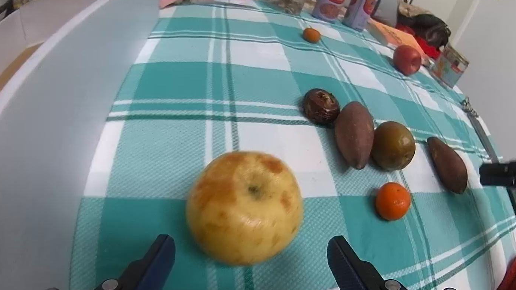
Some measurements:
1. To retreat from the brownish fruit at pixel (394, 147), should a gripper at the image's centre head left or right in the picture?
left
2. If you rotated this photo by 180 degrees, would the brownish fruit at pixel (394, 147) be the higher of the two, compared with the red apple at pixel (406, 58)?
yes
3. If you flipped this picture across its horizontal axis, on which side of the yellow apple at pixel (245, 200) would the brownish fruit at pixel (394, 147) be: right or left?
right
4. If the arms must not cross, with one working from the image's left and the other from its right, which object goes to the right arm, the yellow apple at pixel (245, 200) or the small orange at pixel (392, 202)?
the small orange
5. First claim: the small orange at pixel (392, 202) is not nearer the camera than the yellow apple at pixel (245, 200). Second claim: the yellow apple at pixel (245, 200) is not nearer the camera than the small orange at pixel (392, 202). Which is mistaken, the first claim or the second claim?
the second claim
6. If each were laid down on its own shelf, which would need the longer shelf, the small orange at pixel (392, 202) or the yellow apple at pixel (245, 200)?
the yellow apple
